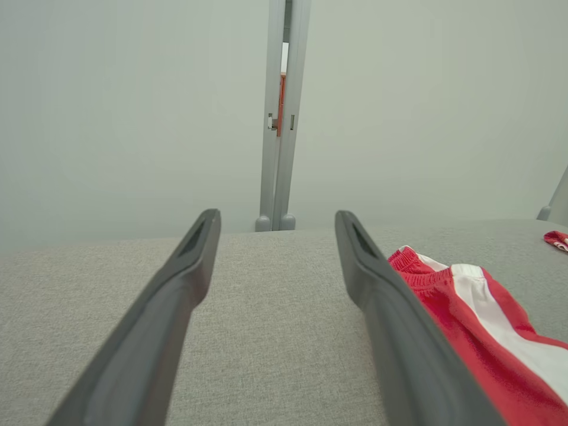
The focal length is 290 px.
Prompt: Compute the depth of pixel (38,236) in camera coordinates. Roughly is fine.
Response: 64 centimetres

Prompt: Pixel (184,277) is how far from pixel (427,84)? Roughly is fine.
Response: 80 centimetres

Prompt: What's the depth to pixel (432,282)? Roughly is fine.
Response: 23 centimetres

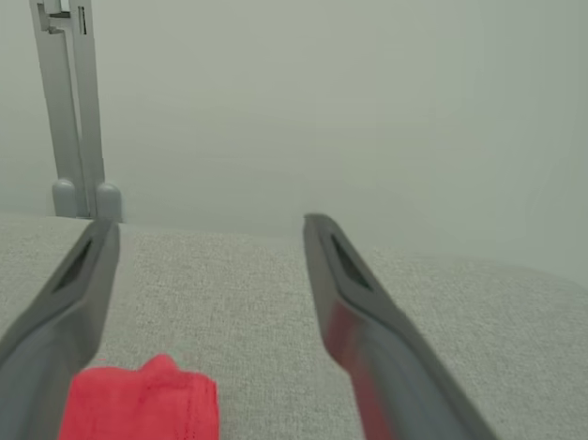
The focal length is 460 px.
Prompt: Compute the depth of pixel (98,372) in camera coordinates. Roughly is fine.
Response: 25 centimetres

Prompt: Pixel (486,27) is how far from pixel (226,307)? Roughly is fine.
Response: 49 centimetres

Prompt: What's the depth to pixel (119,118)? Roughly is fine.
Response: 63 centimetres

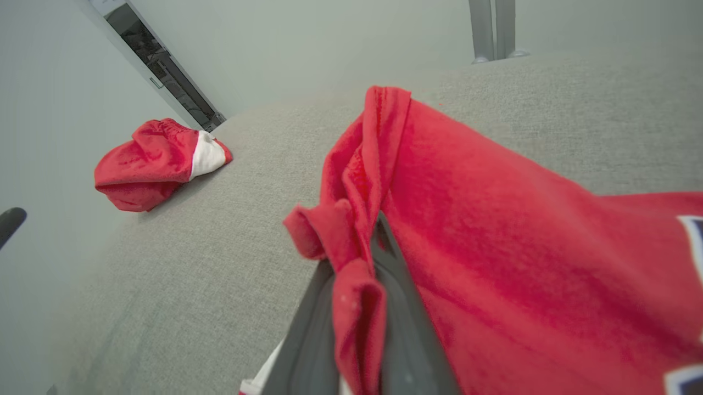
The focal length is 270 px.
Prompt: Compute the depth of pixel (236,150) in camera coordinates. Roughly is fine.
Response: 39 centimetres

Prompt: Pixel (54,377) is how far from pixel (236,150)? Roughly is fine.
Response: 32 centimetres

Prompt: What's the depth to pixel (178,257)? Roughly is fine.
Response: 27 centimetres

